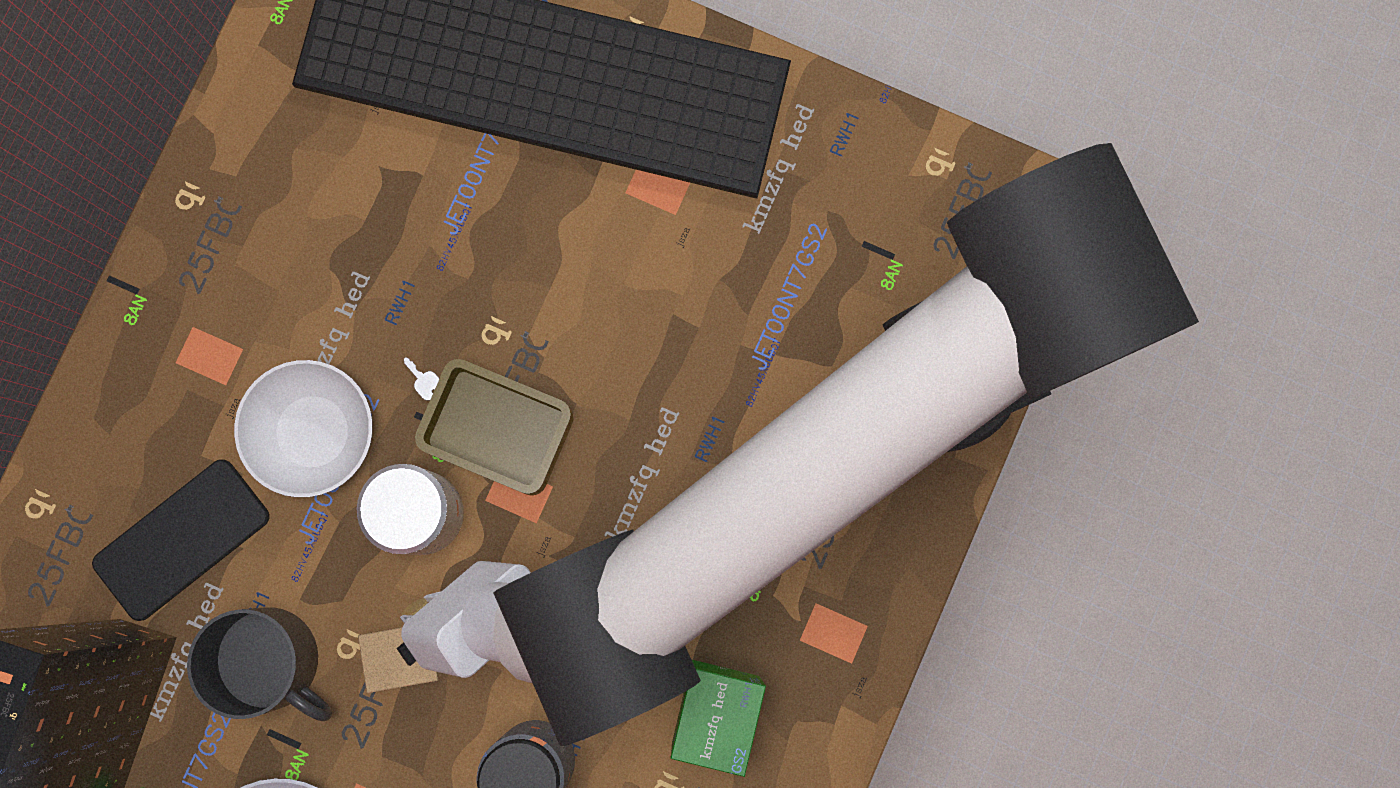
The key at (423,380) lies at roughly 1.45m from the camera.
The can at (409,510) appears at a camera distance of 1.33m.
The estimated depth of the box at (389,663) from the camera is 1.40m.
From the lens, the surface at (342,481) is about 1.40m away.
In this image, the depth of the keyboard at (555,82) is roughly 1.46m.
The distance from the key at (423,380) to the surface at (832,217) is 0.40m.
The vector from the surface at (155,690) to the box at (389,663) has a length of 0.21m.
